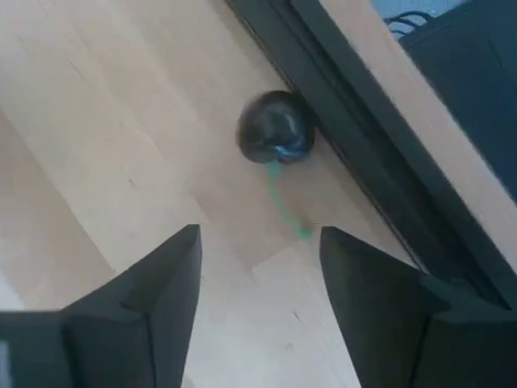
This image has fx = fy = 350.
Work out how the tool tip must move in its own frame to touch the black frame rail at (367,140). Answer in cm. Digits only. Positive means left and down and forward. -3, -3, 1
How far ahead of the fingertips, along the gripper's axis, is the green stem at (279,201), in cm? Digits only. 2
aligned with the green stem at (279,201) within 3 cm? Yes.
